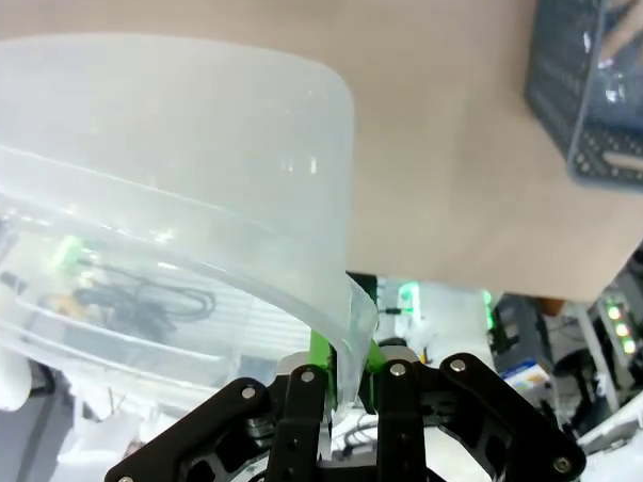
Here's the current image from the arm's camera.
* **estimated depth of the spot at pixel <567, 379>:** 2261 millimetres
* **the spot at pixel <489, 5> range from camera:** 275 millimetres
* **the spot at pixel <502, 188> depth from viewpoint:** 402 millimetres
